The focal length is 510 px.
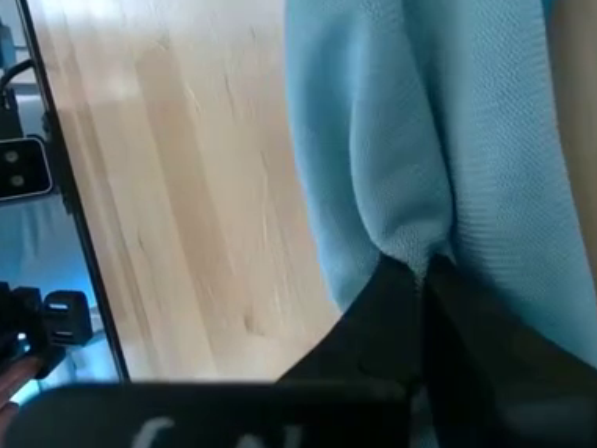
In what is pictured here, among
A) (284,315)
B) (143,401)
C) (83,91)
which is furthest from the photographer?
(83,91)

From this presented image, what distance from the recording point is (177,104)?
0.681ft

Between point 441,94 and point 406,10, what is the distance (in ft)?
0.06

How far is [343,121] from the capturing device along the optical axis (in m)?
0.11

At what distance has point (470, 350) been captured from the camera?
6.6 cm

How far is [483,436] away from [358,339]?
0.066ft

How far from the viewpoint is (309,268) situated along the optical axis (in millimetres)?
159

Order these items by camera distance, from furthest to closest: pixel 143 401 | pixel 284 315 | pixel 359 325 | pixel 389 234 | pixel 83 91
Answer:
1. pixel 83 91
2. pixel 284 315
3. pixel 389 234
4. pixel 359 325
5. pixel 143 401

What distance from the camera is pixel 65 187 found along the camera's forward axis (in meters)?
0.41

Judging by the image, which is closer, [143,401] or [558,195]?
[143,401]

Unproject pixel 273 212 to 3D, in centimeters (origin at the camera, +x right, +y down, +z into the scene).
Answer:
(-0.7, -0.4, 16.9)

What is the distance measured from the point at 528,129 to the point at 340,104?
43mm

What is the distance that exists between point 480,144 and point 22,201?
0.40m

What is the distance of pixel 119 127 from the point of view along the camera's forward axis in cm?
26.9

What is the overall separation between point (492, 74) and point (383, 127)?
0.078 ft

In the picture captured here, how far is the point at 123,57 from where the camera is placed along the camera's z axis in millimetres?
245

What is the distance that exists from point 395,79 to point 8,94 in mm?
399

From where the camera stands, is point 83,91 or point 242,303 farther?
point 83,91

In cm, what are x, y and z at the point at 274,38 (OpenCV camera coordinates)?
(-0.6, -5.3, 14.7)

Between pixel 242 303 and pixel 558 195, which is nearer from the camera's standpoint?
pixel 558 195

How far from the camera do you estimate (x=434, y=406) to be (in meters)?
0.09

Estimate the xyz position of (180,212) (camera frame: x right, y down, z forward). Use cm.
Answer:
(-4.9, -0.5, 22.8)

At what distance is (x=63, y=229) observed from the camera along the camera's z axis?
0.43 m
